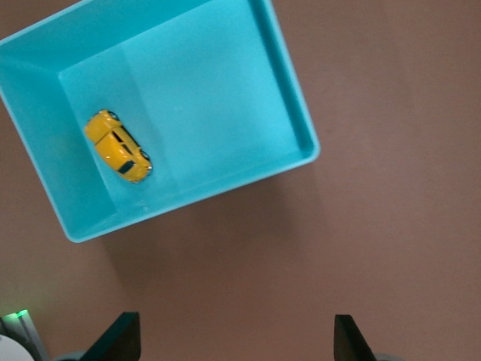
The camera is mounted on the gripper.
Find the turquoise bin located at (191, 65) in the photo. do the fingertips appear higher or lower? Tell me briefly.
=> In the photo, the fingertips appear lower than the turquoise bin located at (191, 65).
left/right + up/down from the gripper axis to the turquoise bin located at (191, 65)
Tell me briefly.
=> Go 81 mm to the left and 213 mm up.
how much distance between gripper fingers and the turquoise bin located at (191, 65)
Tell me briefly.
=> Distance from the fingertips to the turquoise bin: 374 mm.
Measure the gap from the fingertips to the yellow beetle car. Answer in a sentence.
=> The straight-line distance between the gripper tips and the yellow beetle car is 352 mm.
